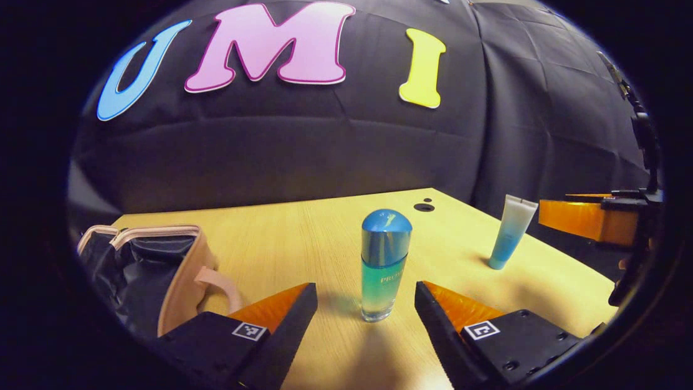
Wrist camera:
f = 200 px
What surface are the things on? They are on a light wooden table.
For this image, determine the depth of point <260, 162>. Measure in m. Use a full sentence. By my estimate, point <260, 162> is 0.420 m from the camera.
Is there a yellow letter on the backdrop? Yes, there is a yellow letter I on the dark backdrop.
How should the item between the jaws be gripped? Grip it gently around the sides and keep it upright so it doesn't tip over.
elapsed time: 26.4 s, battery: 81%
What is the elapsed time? The elapsed time is 26.4 s.
